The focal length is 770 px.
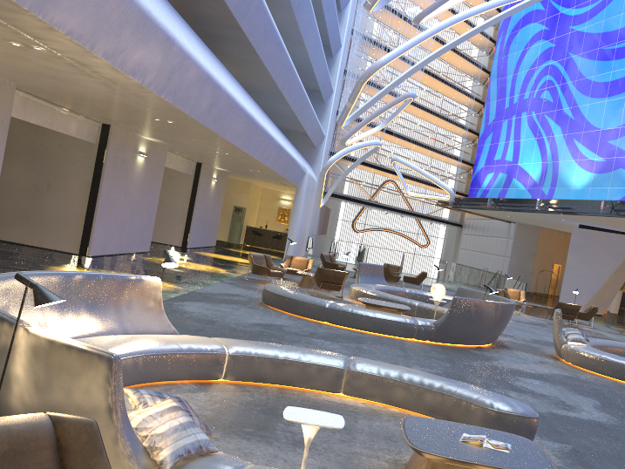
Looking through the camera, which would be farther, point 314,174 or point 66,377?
point 314,174

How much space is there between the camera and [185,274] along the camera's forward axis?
66.2 ft

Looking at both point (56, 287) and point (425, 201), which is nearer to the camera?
point (56, 287)

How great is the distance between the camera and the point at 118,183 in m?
21.4

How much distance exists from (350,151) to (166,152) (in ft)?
44.7

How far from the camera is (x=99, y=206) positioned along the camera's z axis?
2025 centimetres

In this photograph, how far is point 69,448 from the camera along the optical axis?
12.2 ft

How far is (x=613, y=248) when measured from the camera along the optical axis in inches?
1391

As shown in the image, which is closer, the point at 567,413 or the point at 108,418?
the point at 108,418

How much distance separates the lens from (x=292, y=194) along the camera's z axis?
47547mm

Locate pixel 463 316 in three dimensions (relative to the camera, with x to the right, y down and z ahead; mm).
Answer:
(2912, 1574, 14775)

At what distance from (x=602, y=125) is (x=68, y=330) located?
97.5ft

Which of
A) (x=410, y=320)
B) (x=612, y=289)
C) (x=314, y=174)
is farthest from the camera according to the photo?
(x=314, y=174)

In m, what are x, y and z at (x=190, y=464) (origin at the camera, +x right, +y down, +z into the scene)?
(-0.69, 1.30, 4.41)

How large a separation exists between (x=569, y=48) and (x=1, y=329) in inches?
1416

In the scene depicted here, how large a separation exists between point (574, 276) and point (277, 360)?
30.5 meters

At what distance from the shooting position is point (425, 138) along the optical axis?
57062 millimetres

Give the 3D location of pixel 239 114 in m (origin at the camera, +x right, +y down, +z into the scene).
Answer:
(-1.68, -2.77, 17.96)

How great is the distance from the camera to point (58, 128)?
1778cm

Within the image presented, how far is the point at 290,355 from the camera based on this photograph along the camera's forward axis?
867 cm

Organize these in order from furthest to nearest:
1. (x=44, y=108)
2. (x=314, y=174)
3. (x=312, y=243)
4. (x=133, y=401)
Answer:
(x=312, y=243)
(x=314, y=174)
(x=44, y=108)
(x=133, y=401)

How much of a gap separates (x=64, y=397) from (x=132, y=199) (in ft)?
62.0

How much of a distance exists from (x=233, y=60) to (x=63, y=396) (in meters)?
22.5
